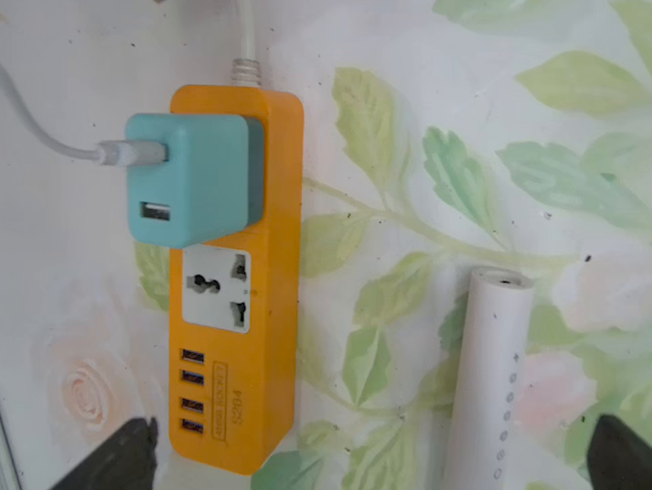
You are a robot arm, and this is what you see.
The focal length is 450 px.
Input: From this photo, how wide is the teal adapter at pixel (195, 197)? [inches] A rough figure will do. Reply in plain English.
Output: My estimate is 2 inches.
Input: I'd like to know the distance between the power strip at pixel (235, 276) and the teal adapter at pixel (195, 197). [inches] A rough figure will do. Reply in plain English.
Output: The distance is about 2 inches.
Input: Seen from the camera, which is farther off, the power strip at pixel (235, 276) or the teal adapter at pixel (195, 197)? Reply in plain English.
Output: My answer is the power strip.
